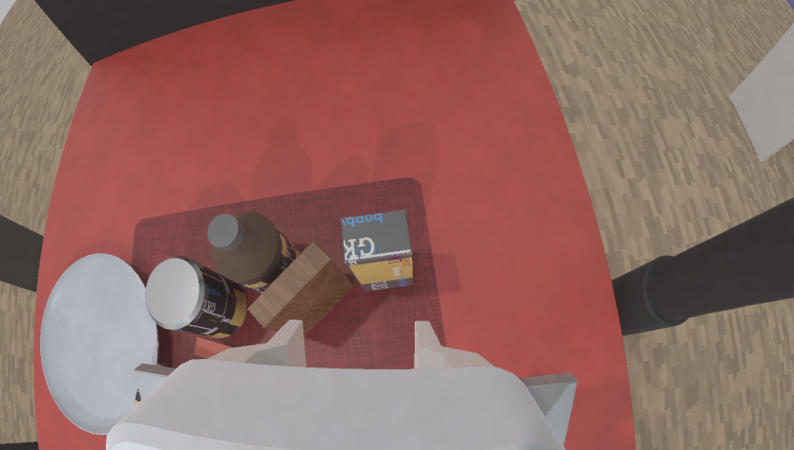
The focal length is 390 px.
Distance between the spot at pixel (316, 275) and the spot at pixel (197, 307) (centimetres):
12
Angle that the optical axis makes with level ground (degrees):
70
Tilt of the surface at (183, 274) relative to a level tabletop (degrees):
0
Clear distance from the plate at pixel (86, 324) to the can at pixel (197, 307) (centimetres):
5
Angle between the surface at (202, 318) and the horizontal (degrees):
90
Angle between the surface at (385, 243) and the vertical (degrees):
90
